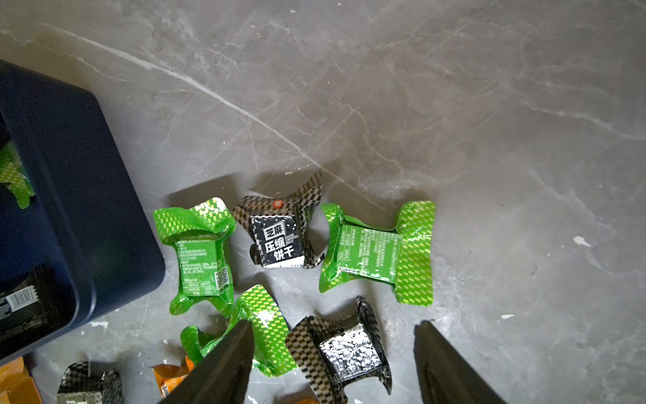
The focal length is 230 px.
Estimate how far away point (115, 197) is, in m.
0.179
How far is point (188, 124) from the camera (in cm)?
19.2
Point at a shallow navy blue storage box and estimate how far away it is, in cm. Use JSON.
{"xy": [81, 230], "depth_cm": 15.1}
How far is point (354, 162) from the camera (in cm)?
17.4
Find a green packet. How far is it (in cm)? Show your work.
Position in the image: (382, 254)
Opposite edges: (328, 250), (429, 253)
Apparent size = √((429 - 328)² + (253 - 250)²) = 101 px
Real size ≈ 7.3 cm
Distance = focal length × real size / apparent size = 230 × 7.3 / 101 = 16.6 cm
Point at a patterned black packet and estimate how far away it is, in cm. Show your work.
Position in the image: (337, 352)
Opposite edges: (303, 373), (381, 342)
Apparent size = √((381 - 303)² + (373 - 342)²) = 84 px
Real size ≈ 5.8 cm
Distance = focal length × real size / apparent size = 230 × 5.8 / 84 = 15.9 cm
